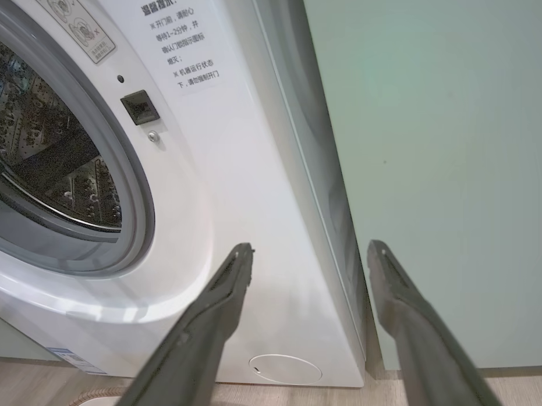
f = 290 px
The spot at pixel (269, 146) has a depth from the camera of 20 centimetres.
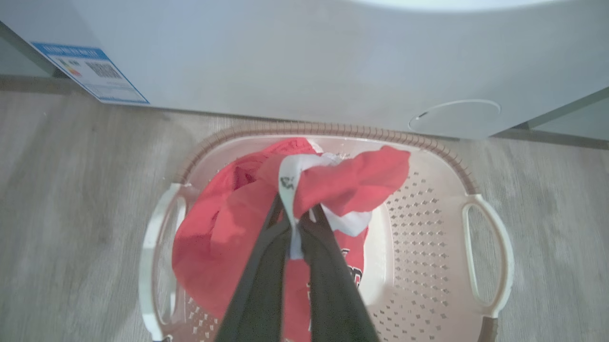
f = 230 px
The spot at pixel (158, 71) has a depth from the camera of 25 centimetres.
